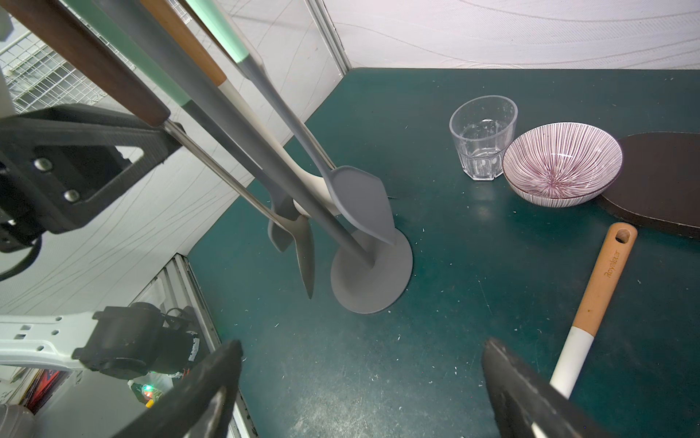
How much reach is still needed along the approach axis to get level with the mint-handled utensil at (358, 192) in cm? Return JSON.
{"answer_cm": 22}
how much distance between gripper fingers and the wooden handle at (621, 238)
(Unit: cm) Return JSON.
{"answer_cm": 34}
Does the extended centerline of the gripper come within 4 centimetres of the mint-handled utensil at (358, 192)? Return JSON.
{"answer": true}
